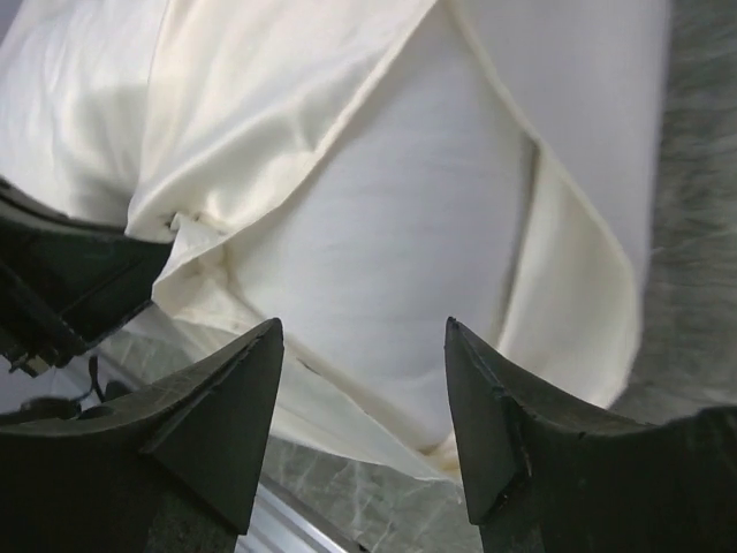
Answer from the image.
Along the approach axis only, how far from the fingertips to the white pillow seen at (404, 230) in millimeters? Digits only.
57

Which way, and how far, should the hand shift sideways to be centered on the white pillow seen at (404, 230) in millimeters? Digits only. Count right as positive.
+16

